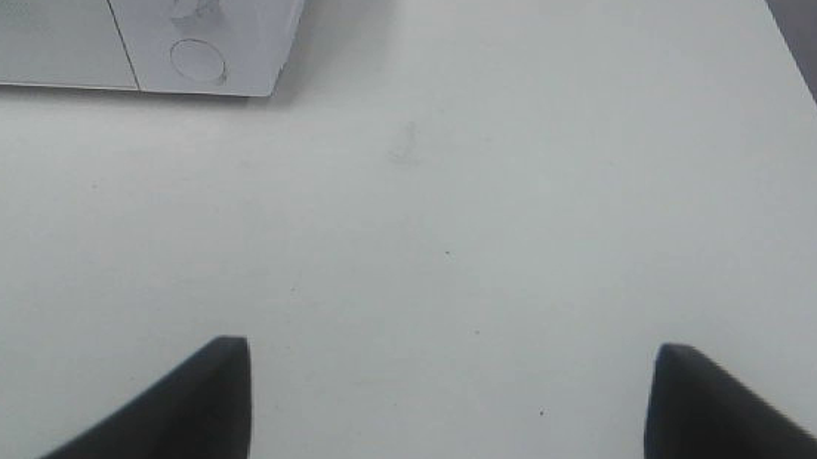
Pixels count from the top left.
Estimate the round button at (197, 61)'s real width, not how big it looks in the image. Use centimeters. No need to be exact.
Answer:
3
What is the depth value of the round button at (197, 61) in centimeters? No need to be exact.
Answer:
49
